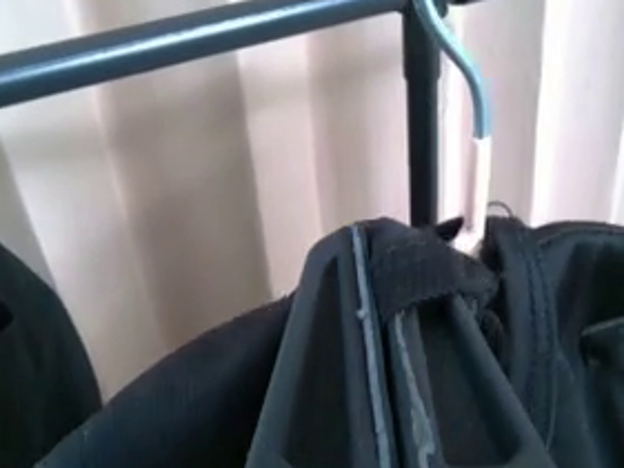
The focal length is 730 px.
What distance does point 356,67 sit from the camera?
72.0 centimetres

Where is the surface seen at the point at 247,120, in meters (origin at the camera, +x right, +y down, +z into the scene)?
(-0.060, -0.105, 0.684)

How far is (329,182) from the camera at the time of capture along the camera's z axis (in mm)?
773

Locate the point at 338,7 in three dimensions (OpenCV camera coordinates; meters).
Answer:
(0.017, -0.148, 0.483)

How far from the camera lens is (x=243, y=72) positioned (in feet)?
2.163

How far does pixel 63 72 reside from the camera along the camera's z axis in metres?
0.426

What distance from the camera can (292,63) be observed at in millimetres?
680

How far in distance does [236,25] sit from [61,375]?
11.45 inches

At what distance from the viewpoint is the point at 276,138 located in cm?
71.0

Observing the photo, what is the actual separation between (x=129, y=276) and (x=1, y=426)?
0.288 metres

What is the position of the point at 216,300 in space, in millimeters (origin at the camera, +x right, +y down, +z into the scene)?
(-101, 71, 762)

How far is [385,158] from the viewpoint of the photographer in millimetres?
795

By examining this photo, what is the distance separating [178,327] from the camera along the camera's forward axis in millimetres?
771

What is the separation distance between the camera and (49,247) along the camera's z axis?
2.129 feet

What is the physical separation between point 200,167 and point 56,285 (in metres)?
0.173
